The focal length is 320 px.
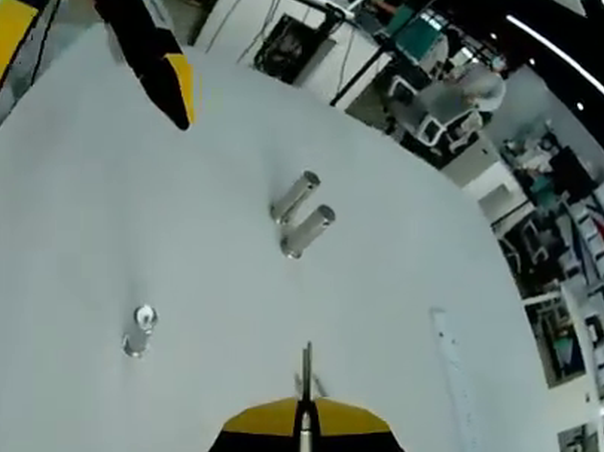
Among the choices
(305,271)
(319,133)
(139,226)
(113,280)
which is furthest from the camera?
(319,133)

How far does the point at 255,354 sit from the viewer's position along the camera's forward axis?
0.234 meters

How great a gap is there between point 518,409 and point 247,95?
77.1 centimetres

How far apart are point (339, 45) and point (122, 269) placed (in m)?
2.079

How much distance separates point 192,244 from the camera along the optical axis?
0.260 meters

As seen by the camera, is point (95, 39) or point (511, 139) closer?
point (95, 39)

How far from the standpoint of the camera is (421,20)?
4.779 ft

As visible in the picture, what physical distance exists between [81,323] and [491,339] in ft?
2.093

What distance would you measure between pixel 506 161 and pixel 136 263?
4456mm

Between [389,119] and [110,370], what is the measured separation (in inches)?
102.63

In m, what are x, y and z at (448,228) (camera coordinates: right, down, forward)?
(0.322, -0.002, 0.645)

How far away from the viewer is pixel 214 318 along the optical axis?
0.765ft

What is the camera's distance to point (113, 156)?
26.0cm

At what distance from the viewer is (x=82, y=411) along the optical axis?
0.136 meters

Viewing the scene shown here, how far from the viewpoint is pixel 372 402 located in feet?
0.890

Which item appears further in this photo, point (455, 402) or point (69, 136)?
point (455, 402)

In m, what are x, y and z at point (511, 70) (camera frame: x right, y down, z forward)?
(3.650, -2.845, 4.165)

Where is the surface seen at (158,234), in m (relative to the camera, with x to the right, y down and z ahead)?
(-0.120, 0.005, 0.246)

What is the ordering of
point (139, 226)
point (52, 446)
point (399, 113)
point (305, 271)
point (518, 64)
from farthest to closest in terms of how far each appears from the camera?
point (518, 64)
point (399, 113)
point (305, 271)
point (139, 226)
point (52, 446)

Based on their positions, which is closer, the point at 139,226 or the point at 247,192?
the point at 139,226

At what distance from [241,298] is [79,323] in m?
0.135

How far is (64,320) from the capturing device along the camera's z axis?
0.162 metres

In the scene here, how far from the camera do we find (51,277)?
171 mm
